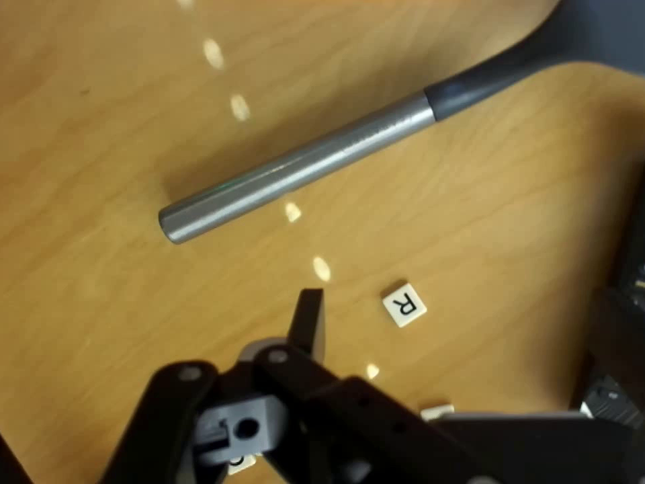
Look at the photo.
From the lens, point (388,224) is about 11 inches away.
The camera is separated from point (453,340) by 11 inches.
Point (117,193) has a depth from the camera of 12 inches.
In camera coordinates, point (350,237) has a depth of 11 inches.
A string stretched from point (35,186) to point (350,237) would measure 8 inches.
